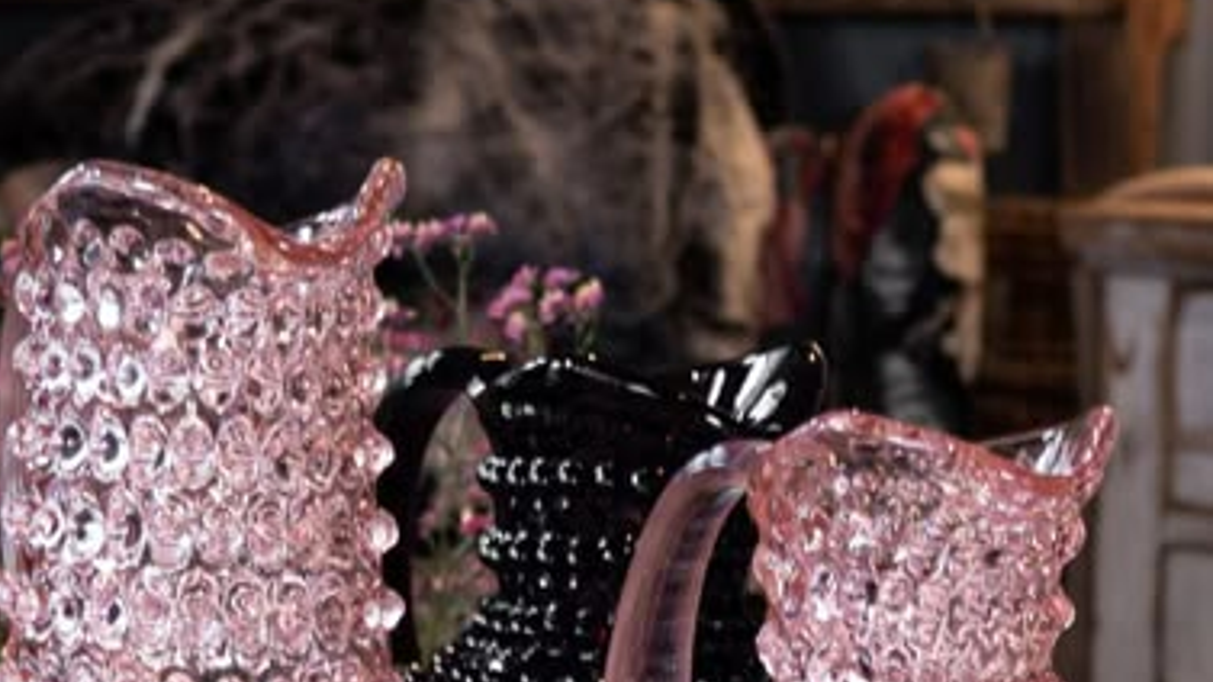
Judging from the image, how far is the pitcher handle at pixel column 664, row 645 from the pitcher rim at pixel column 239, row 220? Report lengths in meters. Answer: Roughly 0.15 meters.
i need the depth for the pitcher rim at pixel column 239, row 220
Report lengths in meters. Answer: Roughly 1.27 meters.
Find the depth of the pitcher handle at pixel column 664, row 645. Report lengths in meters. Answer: Roughly 1.33 meters.
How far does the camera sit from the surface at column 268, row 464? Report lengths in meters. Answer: Roughly 1.28 meters.
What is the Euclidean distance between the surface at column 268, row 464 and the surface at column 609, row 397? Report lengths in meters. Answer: Roughly 0.18 meters.
